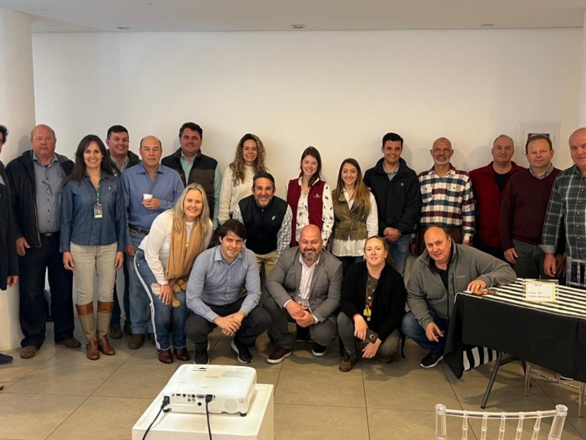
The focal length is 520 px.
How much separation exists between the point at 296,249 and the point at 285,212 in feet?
1.13

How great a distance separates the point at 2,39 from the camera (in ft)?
12.8

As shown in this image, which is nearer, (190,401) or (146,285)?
(190,401)

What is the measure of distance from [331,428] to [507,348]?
1.05 m

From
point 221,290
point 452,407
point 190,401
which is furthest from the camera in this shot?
point 221,290

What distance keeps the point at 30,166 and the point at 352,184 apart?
241 centimetres

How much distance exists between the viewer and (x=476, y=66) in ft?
15.1

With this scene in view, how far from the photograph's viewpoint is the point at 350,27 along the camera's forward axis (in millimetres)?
4543

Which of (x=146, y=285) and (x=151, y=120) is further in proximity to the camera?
(x=151, y=120)

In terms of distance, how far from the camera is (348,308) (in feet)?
11.9

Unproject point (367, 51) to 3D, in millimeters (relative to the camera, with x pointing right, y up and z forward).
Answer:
(664, 1504, 4668)

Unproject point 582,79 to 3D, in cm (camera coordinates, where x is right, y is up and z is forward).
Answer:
(226, 109, 407)

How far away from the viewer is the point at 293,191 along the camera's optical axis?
13.9ft

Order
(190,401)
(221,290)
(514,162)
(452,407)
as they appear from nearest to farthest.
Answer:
(190,401) → (452,407) → (221,290) → (514,162)

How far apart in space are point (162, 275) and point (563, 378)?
2695 millimetres

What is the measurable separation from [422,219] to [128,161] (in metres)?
2.52

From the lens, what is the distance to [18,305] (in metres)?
3.99

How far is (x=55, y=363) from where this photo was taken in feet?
12.1

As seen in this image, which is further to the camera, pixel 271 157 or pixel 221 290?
pixel 271 157

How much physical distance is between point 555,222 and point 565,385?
1093 mm

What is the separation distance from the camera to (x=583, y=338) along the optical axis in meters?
2.54

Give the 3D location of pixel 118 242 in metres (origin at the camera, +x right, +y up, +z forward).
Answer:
(-1.28, -0.17, 3.84)

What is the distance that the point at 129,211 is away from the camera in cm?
393
